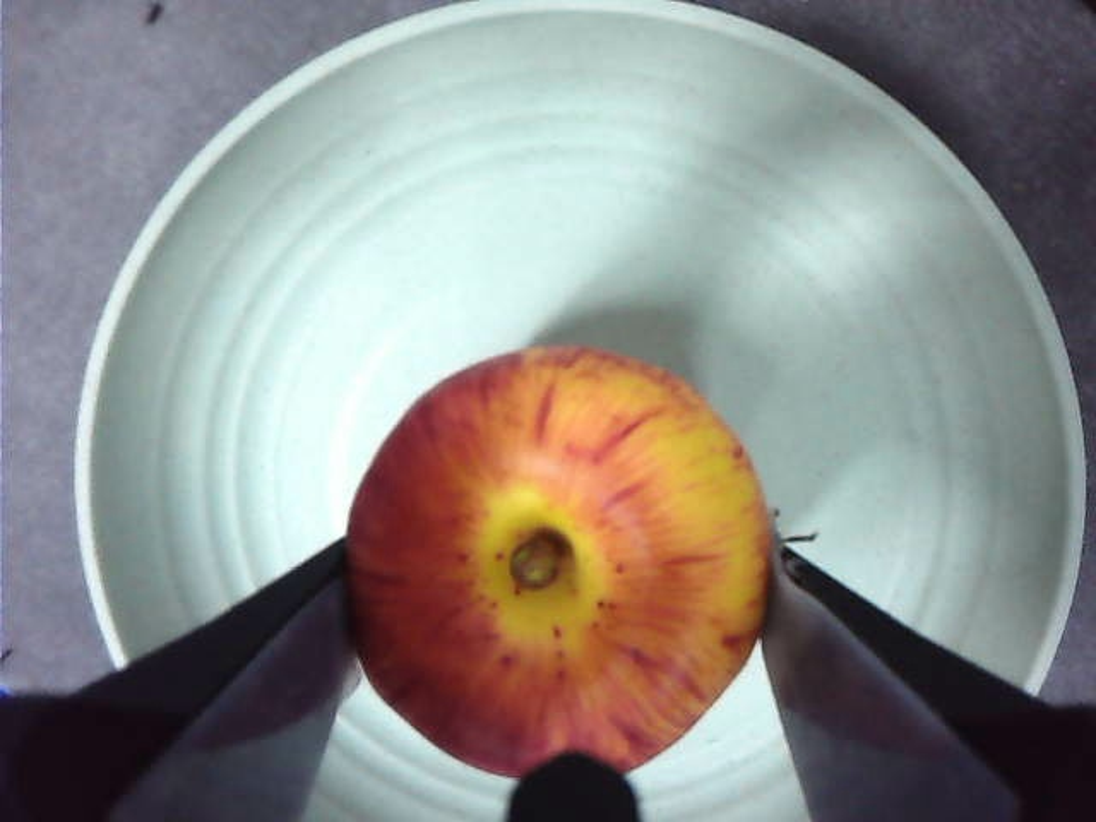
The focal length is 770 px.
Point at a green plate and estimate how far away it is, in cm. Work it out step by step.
Pixel: (855, 257)
Opposite edges: (101, 324), (1062, 351)
Span in the image = √((1062 − 101)² + (351 − 324)²) = 961 px
Actual span ≈ 18.7 cm
Distance = focal length × actual span ÷ span in the image = 770 × 18.7 ÷ 961 = 15.0 cm
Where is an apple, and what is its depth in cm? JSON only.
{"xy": [557, 550], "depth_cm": 11.2}
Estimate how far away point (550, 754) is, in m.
0.108
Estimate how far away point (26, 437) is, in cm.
18.3
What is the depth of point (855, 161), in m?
0.154
